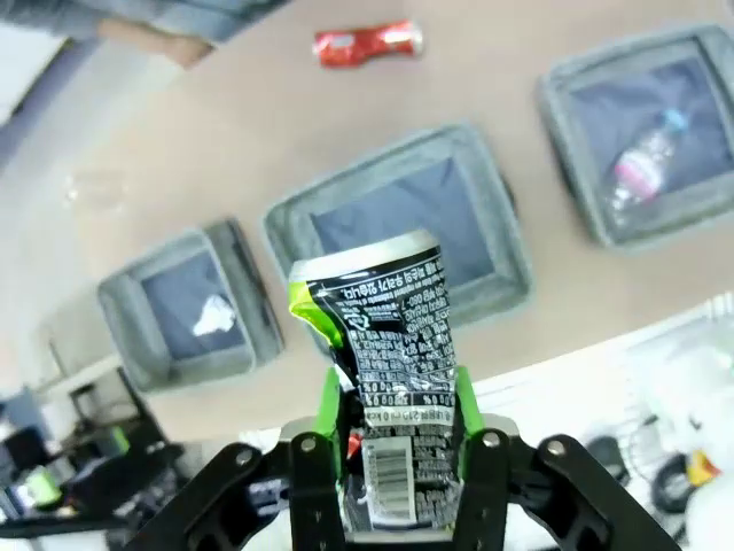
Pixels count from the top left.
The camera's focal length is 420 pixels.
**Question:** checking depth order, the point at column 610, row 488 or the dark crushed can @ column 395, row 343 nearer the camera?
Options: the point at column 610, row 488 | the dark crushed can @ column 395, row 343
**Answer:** the point at column 610, row 488

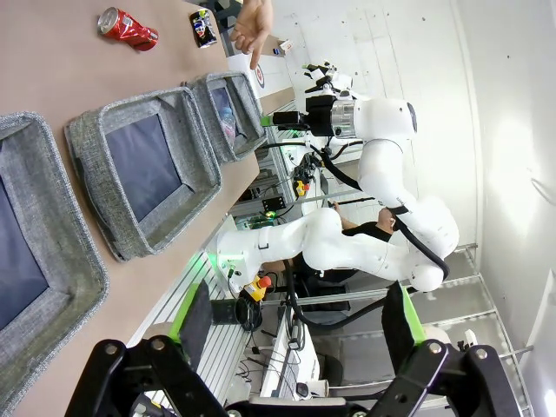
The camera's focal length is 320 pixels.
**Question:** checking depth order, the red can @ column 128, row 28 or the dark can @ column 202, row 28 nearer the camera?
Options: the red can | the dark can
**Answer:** the red can

